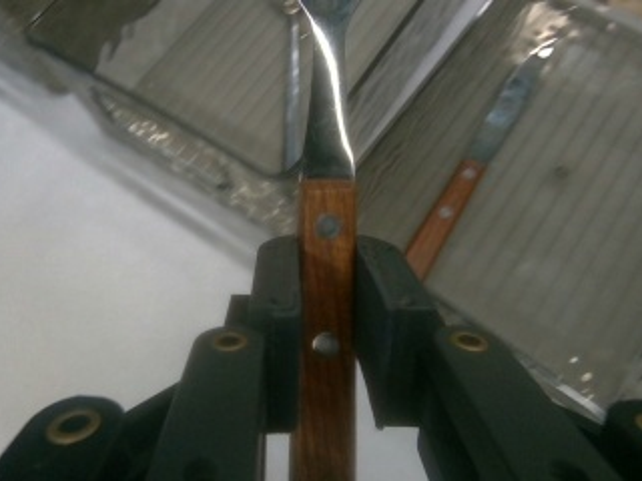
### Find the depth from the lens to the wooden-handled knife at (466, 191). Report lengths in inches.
9.5 in

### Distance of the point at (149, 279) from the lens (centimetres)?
23.3 cm

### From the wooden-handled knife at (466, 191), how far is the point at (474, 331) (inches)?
7.1 in

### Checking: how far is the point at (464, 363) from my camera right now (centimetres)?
6.4 cm

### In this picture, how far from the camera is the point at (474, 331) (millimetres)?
73 mm

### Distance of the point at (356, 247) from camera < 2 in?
No

